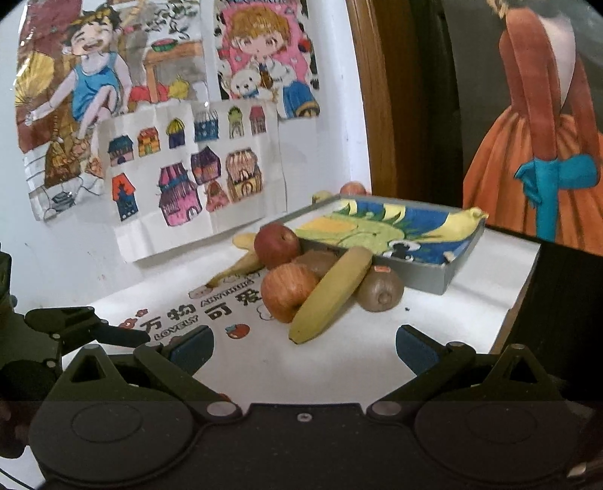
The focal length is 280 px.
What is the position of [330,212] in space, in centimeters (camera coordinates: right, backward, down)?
(5.9, -65.3, -11.3)

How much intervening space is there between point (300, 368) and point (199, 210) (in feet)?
1.205

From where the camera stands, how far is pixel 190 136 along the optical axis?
44.6cm

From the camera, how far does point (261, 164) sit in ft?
1.850

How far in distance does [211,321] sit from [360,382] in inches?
8.00

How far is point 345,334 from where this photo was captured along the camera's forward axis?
288 millimetres

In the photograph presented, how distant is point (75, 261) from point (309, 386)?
443mm

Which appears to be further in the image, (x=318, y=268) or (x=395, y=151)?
(x=395, y=151)

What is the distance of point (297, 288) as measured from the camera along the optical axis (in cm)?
29.3

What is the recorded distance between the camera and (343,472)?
0.037m

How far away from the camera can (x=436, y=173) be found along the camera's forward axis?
0.762 meters

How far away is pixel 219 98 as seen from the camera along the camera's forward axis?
46.3cm

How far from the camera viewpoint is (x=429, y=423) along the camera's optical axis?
46 millimetres

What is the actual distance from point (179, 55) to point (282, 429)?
0.577 m

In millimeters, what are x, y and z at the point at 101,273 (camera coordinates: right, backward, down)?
(-364, -409, 23)

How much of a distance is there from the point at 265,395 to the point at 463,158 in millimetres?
778

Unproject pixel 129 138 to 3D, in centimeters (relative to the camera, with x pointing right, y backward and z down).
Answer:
(-30.0, -37.9, -20.7)

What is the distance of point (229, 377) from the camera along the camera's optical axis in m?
0.251

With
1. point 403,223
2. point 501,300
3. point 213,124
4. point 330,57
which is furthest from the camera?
point 330,57

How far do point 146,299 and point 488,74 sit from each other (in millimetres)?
925

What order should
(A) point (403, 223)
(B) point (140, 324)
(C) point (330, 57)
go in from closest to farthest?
1. (B) point (140, 324)
2. (A) point (403, 223)
3. (C) point (330, 57)

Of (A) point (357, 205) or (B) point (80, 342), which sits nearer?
(B) point (80, 342)
